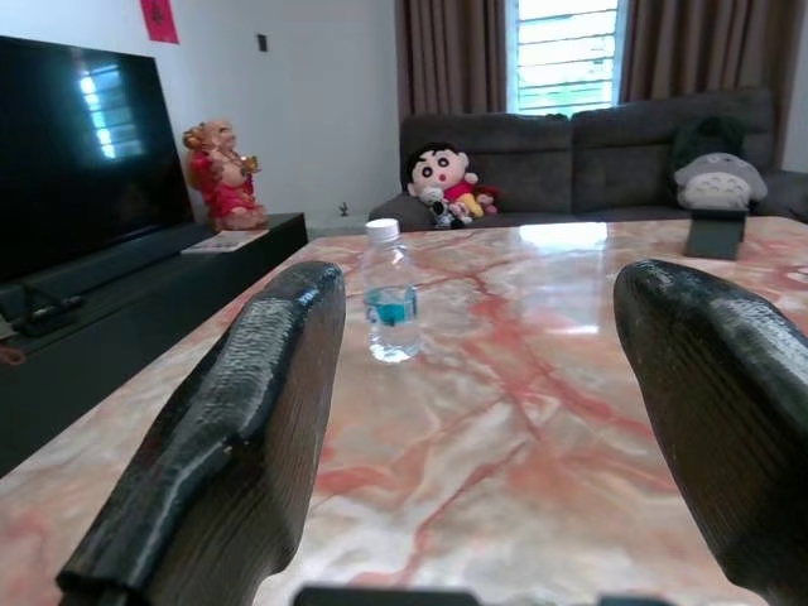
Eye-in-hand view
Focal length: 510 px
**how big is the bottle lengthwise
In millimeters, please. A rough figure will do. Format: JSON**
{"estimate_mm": 139}

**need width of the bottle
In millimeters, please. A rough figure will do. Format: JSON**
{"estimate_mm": 49}

